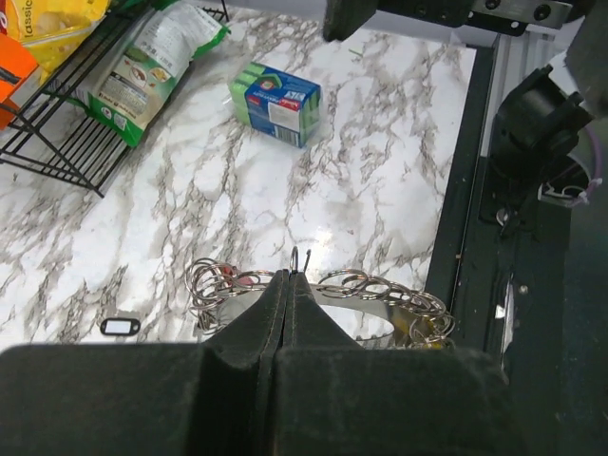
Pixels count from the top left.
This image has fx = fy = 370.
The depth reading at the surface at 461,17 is 16.2 cm.
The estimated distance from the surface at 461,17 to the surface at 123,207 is 50.2 cm.
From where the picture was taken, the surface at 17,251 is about 50.9 cm away.
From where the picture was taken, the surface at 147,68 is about 54.3 cm away.
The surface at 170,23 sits 55.6 cm from the camera.
